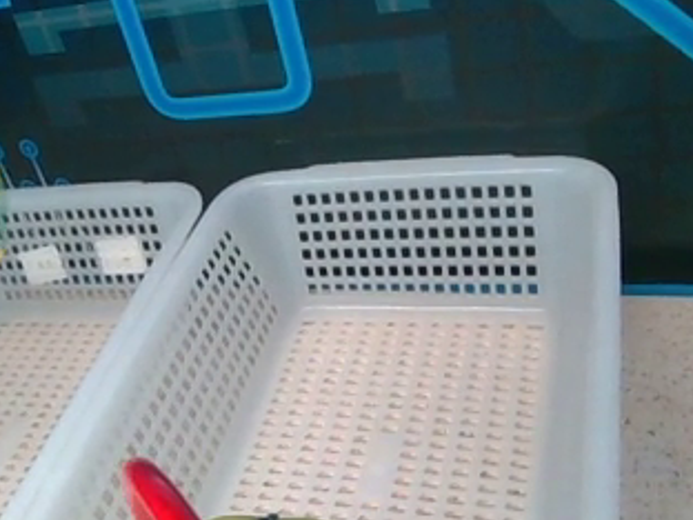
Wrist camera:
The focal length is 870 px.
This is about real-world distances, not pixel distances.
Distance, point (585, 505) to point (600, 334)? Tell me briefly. About 96 mm apart.
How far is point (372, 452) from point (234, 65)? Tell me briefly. 276 mm
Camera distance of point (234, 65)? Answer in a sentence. Point (234, 65) sits about 598 mm away.
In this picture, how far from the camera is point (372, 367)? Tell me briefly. 586 mm.
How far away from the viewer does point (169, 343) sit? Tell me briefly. Depth: 517 mm.
